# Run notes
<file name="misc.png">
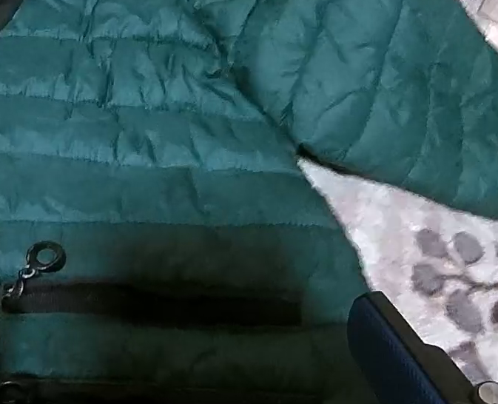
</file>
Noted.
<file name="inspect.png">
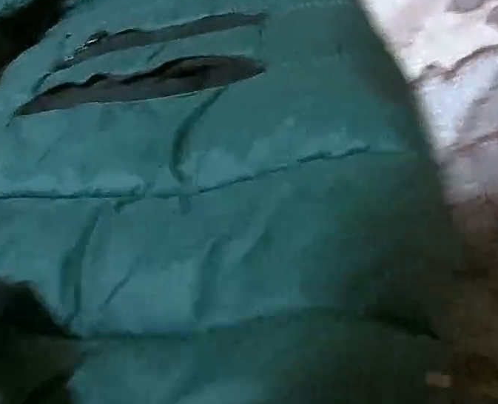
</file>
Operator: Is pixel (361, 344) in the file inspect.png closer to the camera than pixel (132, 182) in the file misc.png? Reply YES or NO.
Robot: YES.
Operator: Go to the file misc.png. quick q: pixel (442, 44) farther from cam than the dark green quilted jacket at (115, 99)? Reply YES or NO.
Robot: YES.
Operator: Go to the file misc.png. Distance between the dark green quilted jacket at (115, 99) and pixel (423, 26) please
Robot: 20.3 cm.
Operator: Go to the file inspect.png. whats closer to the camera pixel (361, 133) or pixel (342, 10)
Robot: Pixel (361, 133).
